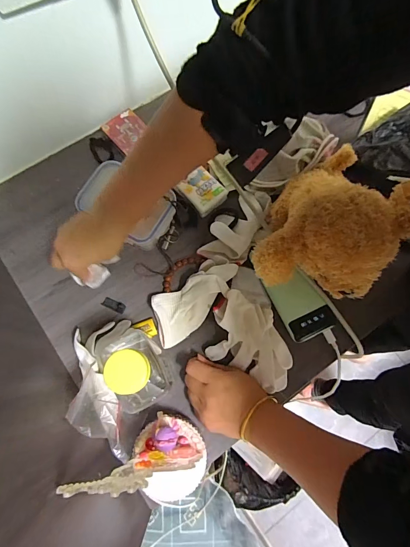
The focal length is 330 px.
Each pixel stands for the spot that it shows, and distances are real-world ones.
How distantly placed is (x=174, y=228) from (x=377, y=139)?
34.5 cm

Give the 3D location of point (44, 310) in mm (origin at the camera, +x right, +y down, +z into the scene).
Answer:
(-228, 53, 465)

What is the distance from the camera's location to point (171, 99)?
31.0 centimetres

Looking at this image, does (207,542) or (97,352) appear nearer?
(97,352)

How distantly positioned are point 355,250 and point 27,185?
478 mm

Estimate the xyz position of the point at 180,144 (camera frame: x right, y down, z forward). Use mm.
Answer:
(-25, -129, 327)

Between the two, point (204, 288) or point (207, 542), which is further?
point (207, 542)

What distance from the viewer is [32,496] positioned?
0.748ft

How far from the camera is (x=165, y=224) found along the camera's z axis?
449 millimetres

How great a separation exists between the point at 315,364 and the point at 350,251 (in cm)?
20.2

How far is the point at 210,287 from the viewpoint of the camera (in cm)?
42.9

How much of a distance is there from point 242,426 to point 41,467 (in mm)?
226

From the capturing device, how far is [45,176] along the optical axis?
20.37 inches

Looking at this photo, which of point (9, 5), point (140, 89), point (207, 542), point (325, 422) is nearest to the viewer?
point (9, 5)

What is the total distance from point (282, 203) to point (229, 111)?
191 mm

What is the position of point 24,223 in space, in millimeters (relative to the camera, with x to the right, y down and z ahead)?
(-273, -75, 493)

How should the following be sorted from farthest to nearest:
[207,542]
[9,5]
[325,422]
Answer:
[325,422] > [207,542] > [9,5]

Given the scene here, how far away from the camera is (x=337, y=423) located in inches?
45.58

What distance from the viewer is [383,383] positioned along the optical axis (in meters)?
0.783

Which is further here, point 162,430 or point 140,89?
point 140,89

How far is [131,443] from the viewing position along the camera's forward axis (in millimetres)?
393

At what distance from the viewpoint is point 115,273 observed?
0.479 m

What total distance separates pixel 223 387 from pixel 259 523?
1.009 metres
